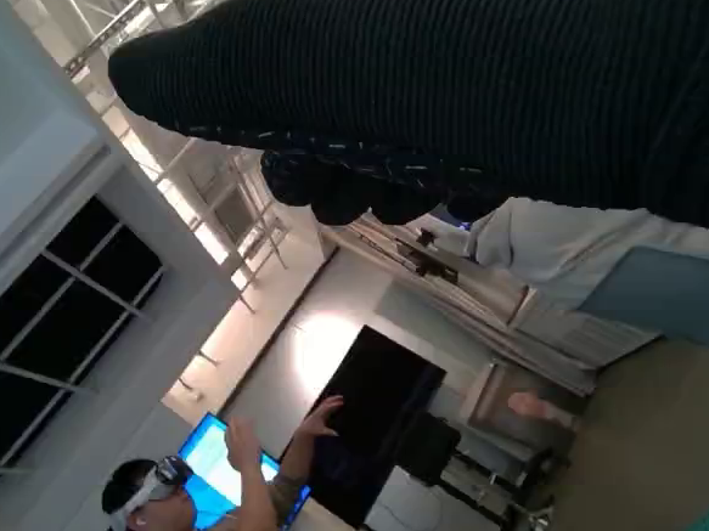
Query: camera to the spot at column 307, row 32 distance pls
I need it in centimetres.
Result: 7.0 cm
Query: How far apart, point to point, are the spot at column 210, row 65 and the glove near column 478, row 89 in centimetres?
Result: 4.3 cm
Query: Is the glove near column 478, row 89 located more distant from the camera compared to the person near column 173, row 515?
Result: no
